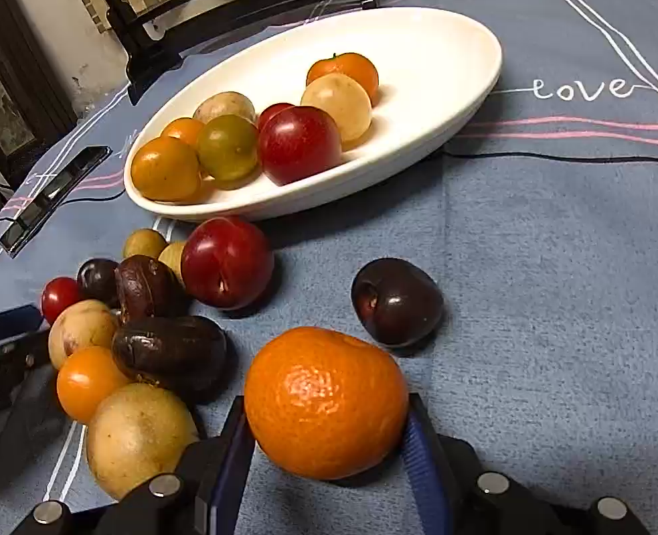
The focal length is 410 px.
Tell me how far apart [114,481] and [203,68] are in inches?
18.77

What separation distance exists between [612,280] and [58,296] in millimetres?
261

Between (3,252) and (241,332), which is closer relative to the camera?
(241,332)

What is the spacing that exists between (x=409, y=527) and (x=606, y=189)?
0.505 feet

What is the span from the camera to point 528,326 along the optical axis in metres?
0.124

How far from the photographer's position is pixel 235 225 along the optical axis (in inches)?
6.35

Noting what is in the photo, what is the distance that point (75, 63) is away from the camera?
1258 mm

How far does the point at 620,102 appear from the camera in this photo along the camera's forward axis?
0.583ft

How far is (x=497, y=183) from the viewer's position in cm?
16.9

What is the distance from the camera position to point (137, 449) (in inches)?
4.28

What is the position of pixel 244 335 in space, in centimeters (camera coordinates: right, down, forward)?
(-3.4, 2.8, 16.4)

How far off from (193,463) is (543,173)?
0.574ft

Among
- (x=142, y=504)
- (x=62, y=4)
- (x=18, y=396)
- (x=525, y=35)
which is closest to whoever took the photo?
(x=142, y=504)

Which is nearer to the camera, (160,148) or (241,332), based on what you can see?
(241,332)

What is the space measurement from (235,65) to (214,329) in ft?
0.911

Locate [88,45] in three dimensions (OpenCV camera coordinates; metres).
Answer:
(-0.895, -0.859, 1.193)

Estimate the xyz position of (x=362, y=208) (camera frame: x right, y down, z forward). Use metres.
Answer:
(0.015, -0.027, 0.189)

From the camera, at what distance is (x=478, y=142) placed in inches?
7.58

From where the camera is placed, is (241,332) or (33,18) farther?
(33,18)

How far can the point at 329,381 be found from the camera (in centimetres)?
9.3

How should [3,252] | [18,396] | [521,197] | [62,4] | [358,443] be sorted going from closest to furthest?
[358,443] → [521,197] → [18,396] → [3,252] → [62,4]

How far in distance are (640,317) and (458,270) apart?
0.234 feet

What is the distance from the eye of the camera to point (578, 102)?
190 mm
